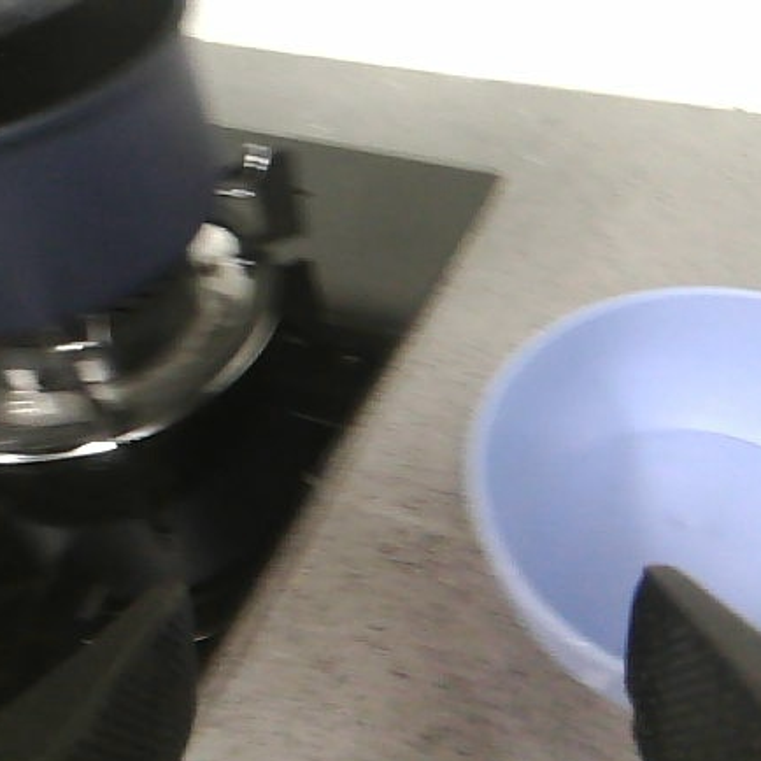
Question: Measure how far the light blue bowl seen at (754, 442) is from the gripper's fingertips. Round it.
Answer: 9 in

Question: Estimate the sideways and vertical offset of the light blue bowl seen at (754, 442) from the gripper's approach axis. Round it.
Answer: right 5 in, down 2 in

